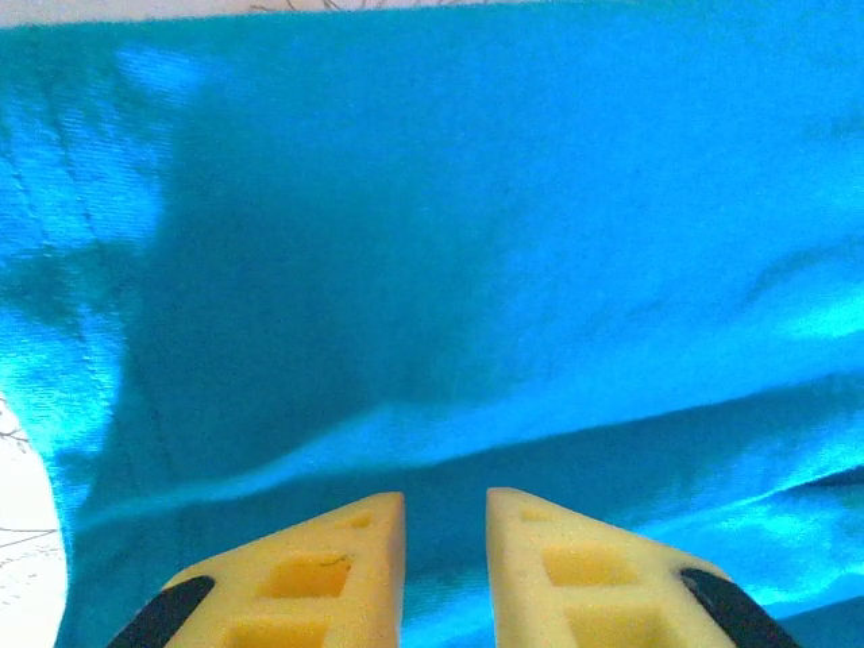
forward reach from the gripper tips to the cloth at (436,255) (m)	0.033
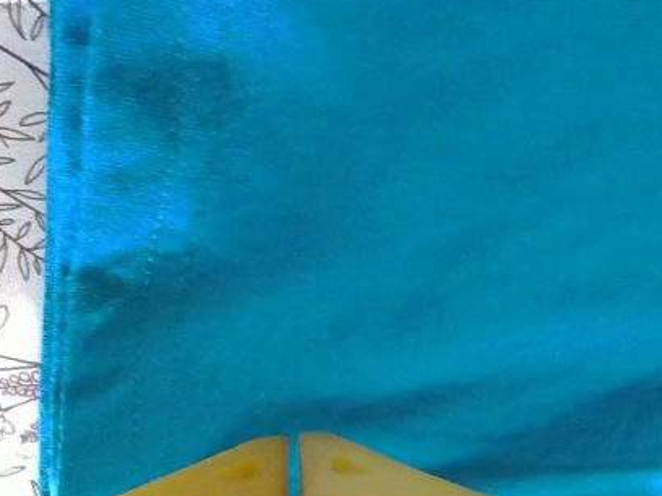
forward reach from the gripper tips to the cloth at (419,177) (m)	0.044
